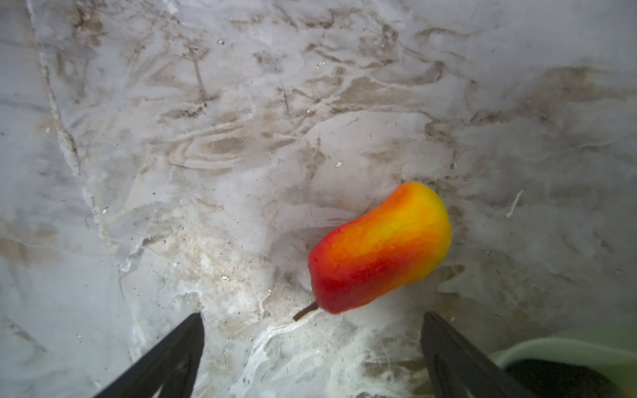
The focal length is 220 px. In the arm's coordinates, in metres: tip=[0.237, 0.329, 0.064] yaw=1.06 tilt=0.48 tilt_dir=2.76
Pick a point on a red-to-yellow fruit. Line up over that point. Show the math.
Red-to-yellow fruit: at (381, 252)
Going straight down, the gripper lands at: (313, 305)
Offset right in the picture ≈ 0.031 m
Offset up in the picture ≈ 0.028 m
Picture right, in the arm's axes = (cos(yaw), sin(yaw)) = (cos(1.06), sin(1.06)) = (0.489, 0.872)
Picture up, in the arm's axes = (-sin(yaw), cos(yaw)) = (-0.872, 0.489)
Move = offset right × picture right + offset up × picture up = 0.031 × (0.489, 0.872) + 0.028 × (-0.872, 0.489) = (-0.009, 0.041) m
Target = tip + move = (0.237, 0.329) + (-0.009, 0.041) = (0.228, 0.370) m
Distance to move = √((-0.009)² + 0.041²) = 0.042 m
Lined up already (within 0.02 m)? 0.042 ≥ 0.02, so no
